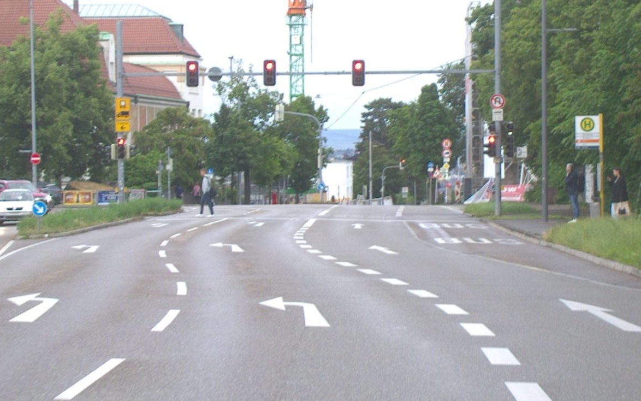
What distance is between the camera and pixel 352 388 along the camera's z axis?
1451 centimetres

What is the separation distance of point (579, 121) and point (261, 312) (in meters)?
50.1

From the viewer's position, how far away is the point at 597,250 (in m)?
39.5

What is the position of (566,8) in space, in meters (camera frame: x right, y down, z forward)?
(9.55, -7.41, 73.16)

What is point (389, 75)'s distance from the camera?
74.8 m

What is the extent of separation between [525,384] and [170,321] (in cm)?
618

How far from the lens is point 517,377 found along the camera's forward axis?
15334mm

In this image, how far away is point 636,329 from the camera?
2071cm

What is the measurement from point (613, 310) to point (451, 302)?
2.24 m

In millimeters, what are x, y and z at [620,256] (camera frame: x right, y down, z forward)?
(5636, 1049, 35384)

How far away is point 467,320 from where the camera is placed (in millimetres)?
21158

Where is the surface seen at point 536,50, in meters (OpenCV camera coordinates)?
(8.70, -5.97, 75.48)

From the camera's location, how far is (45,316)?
20.7 m

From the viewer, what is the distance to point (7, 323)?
1977cm

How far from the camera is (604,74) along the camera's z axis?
72002mm

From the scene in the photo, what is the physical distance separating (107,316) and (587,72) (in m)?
45.4
